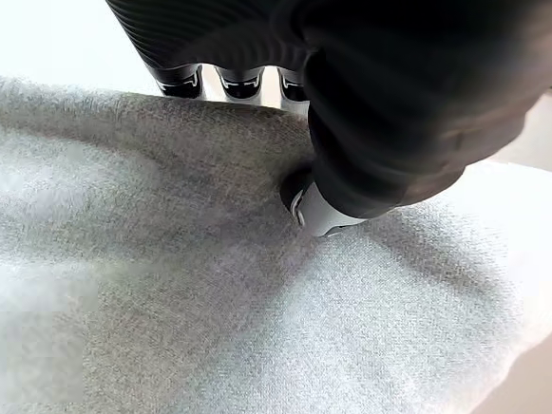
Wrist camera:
Seen from the camera, of pixel (43, 192) and pixel (59, 35) the further one is pixel (59, 35).
Pixel (321, 114) and pixel (485, 232) sit about 8.8 centimeters from each other.
Comparing pixel (485, 232) with pixel (290, 34), the object at greater depth is pixel (485, 232).
